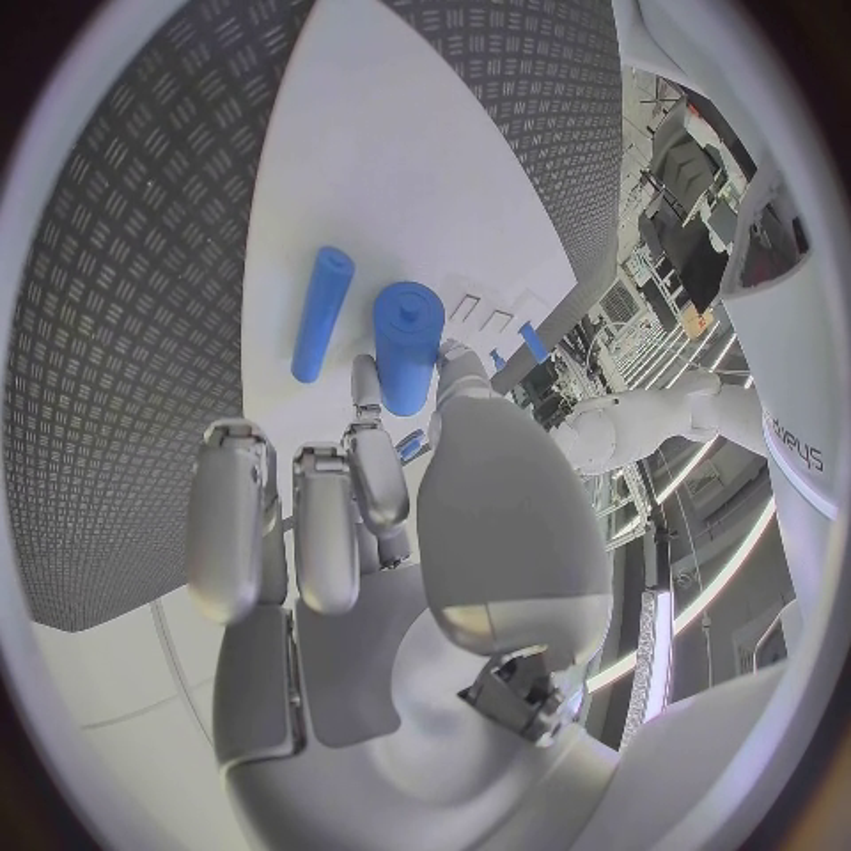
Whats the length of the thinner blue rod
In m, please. Looks like 0.048 metres.
